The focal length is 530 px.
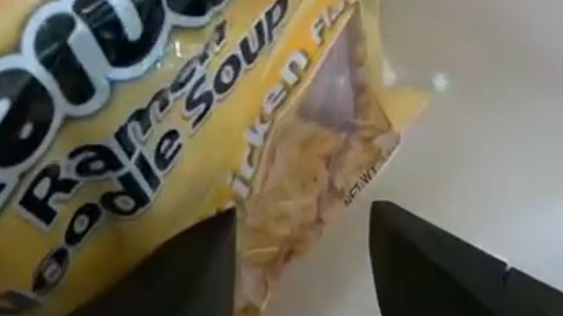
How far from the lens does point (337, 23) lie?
0.11m

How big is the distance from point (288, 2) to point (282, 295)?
0.343ft

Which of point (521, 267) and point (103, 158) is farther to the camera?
point (521, 267)

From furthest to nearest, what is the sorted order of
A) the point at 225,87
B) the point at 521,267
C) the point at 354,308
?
the point at 521,267, the point at 354,308, the point at 225,87

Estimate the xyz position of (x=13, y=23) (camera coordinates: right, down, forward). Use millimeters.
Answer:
(-31, -15, 58)

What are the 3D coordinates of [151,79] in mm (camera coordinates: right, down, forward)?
(-18, -11, 73)

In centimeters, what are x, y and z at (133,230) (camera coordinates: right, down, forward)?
(-2.3, 1.1, 8.3)

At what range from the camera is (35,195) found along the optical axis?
6.7cm

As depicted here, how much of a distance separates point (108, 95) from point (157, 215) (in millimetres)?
25

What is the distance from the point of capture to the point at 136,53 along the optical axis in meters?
0.07

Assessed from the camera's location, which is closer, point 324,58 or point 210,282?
point 210,282

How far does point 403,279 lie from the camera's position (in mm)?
87

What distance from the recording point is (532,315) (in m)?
0.06

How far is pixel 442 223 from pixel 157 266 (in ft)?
0.44

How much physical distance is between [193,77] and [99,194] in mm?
22

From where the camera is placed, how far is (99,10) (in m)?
0.06

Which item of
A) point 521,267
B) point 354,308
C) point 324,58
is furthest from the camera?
point 521,267

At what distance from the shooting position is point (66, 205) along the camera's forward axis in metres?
0.07

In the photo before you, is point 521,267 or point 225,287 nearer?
point 225,287

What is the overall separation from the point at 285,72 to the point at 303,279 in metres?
0.09

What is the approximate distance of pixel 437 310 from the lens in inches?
3.01

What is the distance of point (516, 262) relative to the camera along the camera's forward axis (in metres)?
0.20
